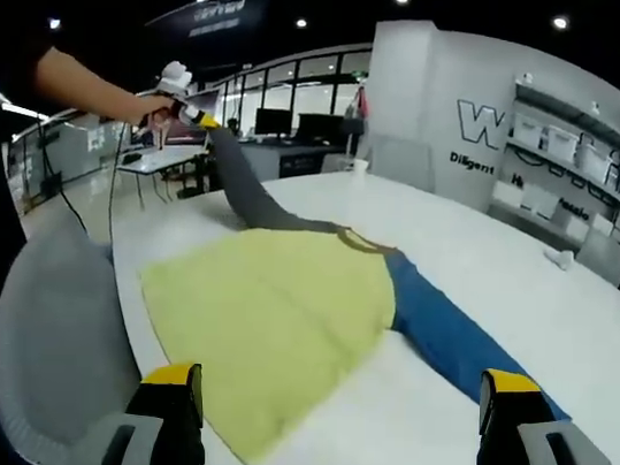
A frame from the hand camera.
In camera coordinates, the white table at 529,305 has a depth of 0.3 m.
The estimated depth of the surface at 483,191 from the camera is 2.1 m.
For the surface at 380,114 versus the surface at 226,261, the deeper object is the surface at 380,114.
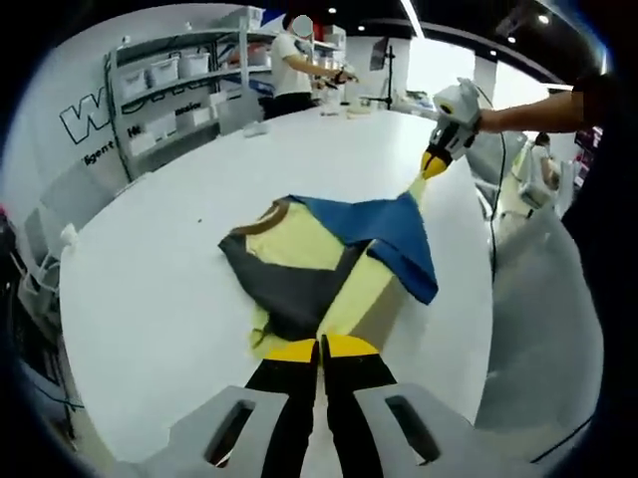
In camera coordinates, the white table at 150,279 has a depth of 0.3 m.
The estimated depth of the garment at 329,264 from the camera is 0.3 m.
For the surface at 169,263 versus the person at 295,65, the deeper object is the person at 295,65.
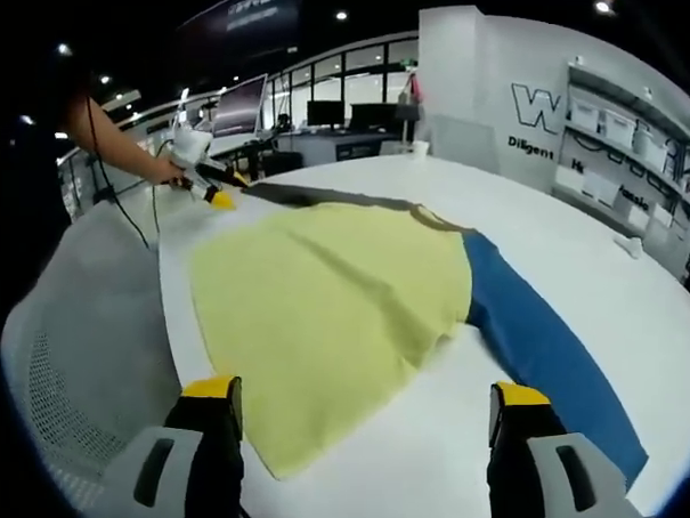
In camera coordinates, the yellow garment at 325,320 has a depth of 0.2 m.
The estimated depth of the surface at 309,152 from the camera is 2.4 m.
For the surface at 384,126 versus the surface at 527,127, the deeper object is the surface at 384,126.
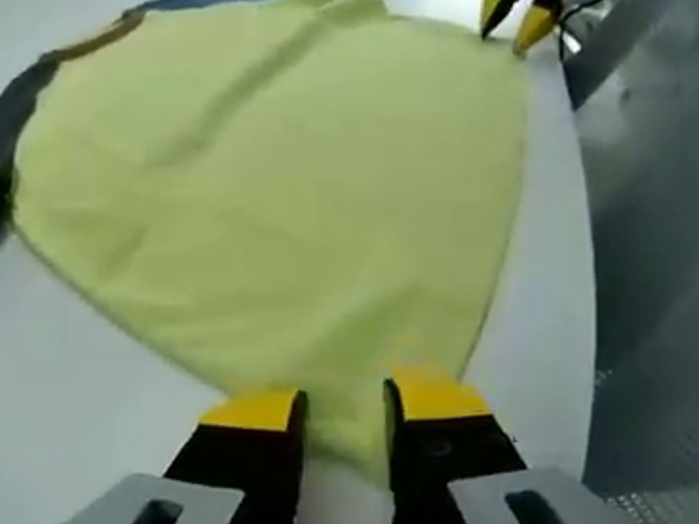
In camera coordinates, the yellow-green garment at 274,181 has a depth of 0.2 m.
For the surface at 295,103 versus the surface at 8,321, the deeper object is the surface at 295,103.
